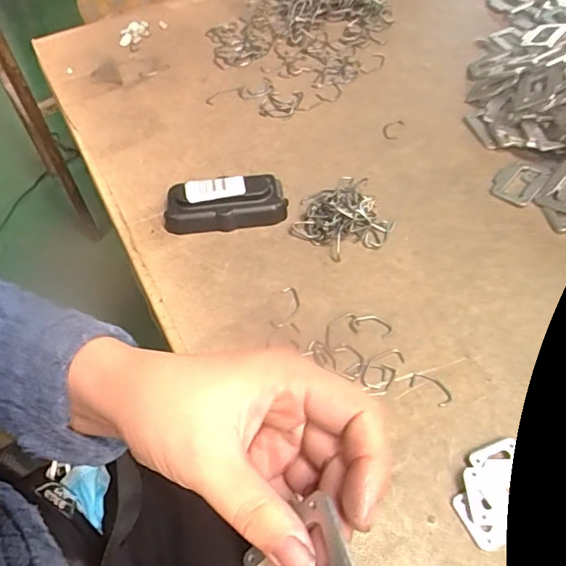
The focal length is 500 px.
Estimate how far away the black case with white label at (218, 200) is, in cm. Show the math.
Edges: (163, 213), (288, 201)
True span ≈ 11.3 cm
Apparent span = √((288 - 163)² + (213 - 201)²) = 126 px
Distance = focal length · true span / apparent span = 500 · 11.3 / 126 = 44.8 cm
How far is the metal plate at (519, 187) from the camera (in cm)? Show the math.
Edges: (497, 172), (539, 191)
True span ≈ 4.3 cm
Apparent span = √((539 - 497)² + (191 - 172)²) = 46 px
Distance = focal length · true span / apparent span = 500 · 4.3 / 46 = 46.7 cm
